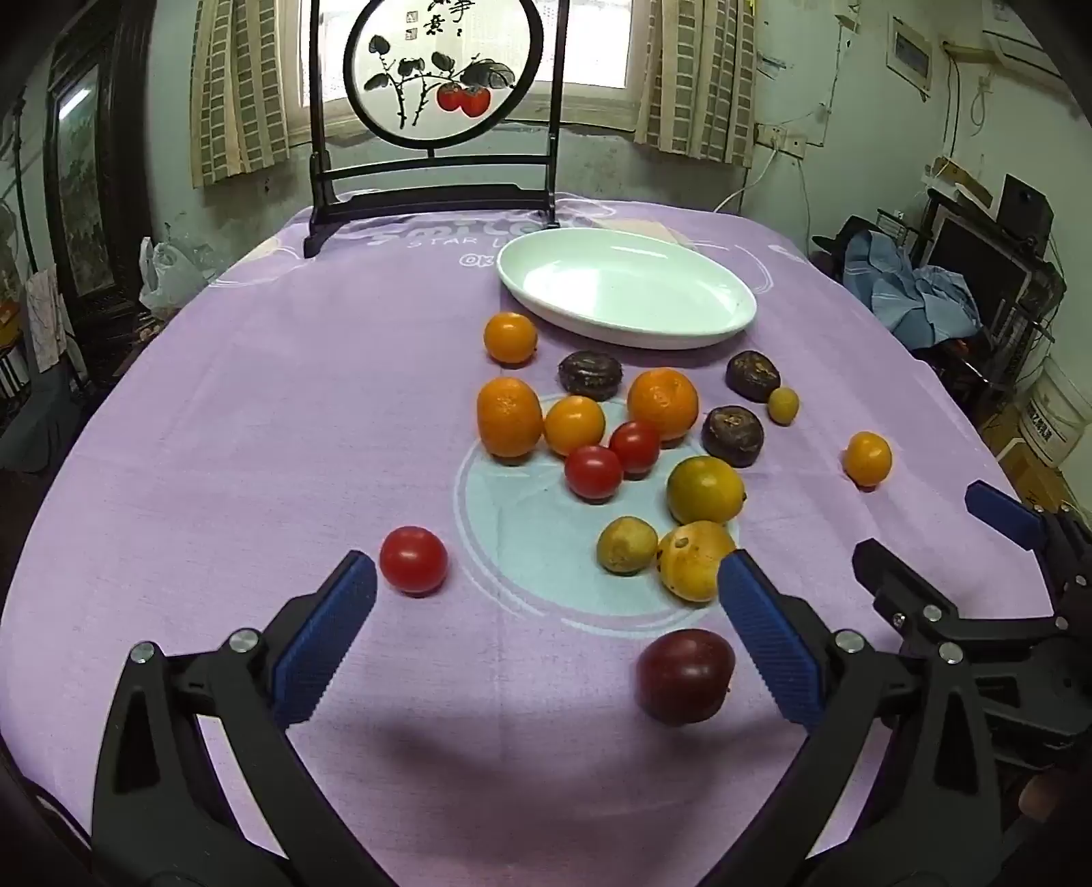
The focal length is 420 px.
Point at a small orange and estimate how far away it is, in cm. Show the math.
Location: (510, 411)
Endpoints: (506, 377), (512, 458)
Apparent size = √((512 - 506)² + (458 - 377)²) = 81 px
Actual size ≈ 4.4 cm
Distance from the camera = focal length · actual size / apparent size = 420 · 4.4 / 81 = 22.8 cm
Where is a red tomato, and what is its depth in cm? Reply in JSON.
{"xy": [411, 555], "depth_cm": 16.5}
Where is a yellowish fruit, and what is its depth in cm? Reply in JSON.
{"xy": [691, 553], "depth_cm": 16.4}
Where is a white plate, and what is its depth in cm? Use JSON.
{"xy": [620, 288], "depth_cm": 40.4}
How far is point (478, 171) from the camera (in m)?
1.008
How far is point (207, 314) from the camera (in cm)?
33.5
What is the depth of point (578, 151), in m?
0.984
